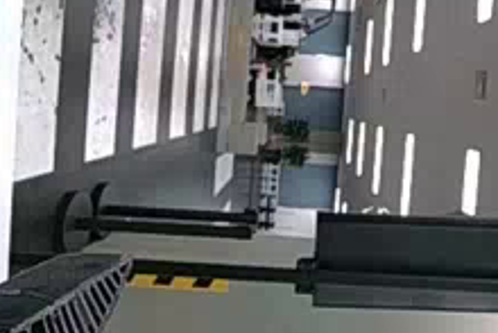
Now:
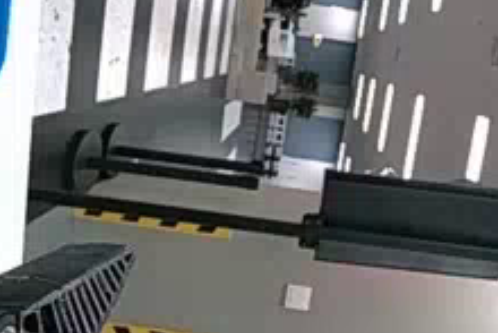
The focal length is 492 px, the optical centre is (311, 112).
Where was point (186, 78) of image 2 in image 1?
[175, 133]
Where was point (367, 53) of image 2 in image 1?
[355, 97]
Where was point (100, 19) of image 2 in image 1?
[86, 80]
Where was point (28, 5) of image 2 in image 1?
[5, 61]
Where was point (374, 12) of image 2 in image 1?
[358, 57]
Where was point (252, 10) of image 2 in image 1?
[238, 62]
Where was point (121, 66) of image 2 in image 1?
[108, 125]
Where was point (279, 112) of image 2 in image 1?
[272, 162]
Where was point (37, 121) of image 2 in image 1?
[22, 184]
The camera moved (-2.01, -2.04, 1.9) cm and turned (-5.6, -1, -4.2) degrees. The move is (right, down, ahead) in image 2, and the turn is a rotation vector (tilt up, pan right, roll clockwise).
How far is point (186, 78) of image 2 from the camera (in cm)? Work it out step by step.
Match in image 1: (175, 133)
Lens distortion: small
With the camera's turn undone = (175, 133) rotated by (5.6, 1, 4.2) degrees = (185, 75)
Parallax in y = 75 - 78 = -3 px, too small to triangulate
Depth by eye: about 410.7 cm
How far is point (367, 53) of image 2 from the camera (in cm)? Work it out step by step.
Match in image 1: (355, 97)
Lens distortion: small
With the camera's turn undone = (355, 97) rotated by (5.6, 1, 4.2) degrees = (367, 52)
Parallax in y = 52 - 53 = -1 px, too small to triangulate
Depth by eye: about 993.3 cm
